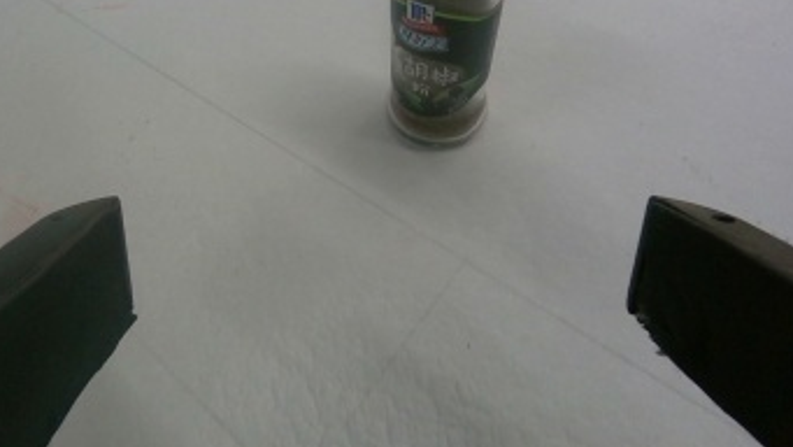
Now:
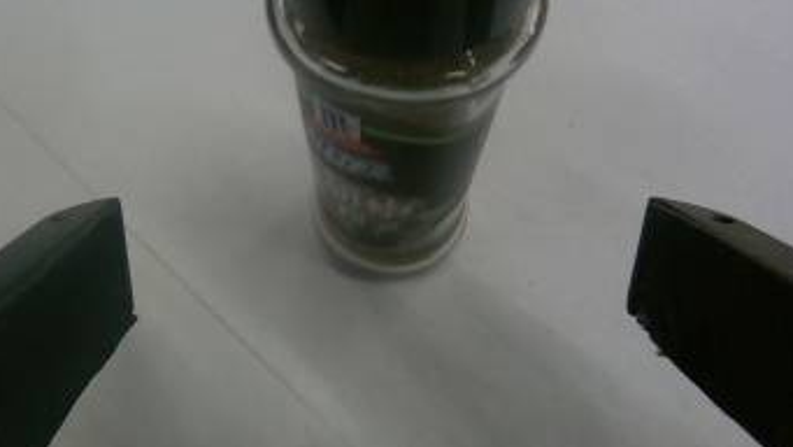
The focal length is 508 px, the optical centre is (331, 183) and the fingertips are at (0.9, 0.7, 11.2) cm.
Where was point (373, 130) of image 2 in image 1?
[440, 13]
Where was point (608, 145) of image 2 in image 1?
[576, 68]
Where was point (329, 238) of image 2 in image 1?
[398, 124]
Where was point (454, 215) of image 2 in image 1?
[481, 96]
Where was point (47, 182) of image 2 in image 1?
[202, 114]
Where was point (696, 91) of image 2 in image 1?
[634, 35]
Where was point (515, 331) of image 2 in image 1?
[524, 172]
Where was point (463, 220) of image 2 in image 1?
[486, 108]
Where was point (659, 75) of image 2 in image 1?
[608, 27]
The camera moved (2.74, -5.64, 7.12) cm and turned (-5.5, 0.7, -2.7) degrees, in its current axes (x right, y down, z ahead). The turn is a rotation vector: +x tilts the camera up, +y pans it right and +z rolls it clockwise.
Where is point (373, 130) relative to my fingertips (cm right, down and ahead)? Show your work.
In image 1: (440, 13)
Lens distortion: small
Corrected for the turn = (440, 13) rotated by (5.5, -0.7, 2.7) degrees = (447, -37)
Shift in y = -37 - 130 = -167 px
Pixels from centre = -37 - 183 = -220 px
Depth = (focal length * move down - pixels from centre * move ahead) / shift = (508 * (-5.64) - (-220) * 7.12) / (-167) = (-2865.12 - (-1566.4)) / (-167) = -1298.72 / (-167) = 7.8 cm
Right of the camera = (x - centre x) * depth / focal length = (373 - 331) * 7.8 / 508 = 0.6 cm
Down from the camera = (y - centre y) * depth / focal length = (130 - 183) * 7.8 / 508 = -0.8 cm
Offset = (right, down, depth) - fingertips = (0.6, -0.8, 7.8) - (0.9, 0.7, 11.2) = (-0.3, -1.5, -3.4) cm
Between the fingers? no
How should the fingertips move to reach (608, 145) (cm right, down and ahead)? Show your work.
In image 1: (576, 68)
Lens distortion: small
Corrected for the turn = (576, 68) rotated by (5.5, -0.7, 2.7) degrees = (581, 28)
Shift in y = 28 - 145 = -117 px
Pixels from centre = 28 - 183 = -155 px
Depth = (focal length * move down - pixels from centre * move ahead) / shift = (508 * (-5.64) - (-155) * 7.12) / (-117) = (-2865.12 - (-1103.6)) / (-117) = -1761.52 / (-117) = 15.1 cm
Right of the camera = (x - centre x) * depth / focal length = (608 - 331) * 15.1 / 508 = 8.2 cm
Down from the camera = (y - centre y) * depth / focal length = (145 - 183) * 15.1 / 508 = -1.1 cm
Offset = (right, down, depth) - fingertips = (8.2, -1.1, 15.1) - (0.9, 0.7, 11.2) = (7.3, -1.8, 3.9) cm
Between the fingers? no
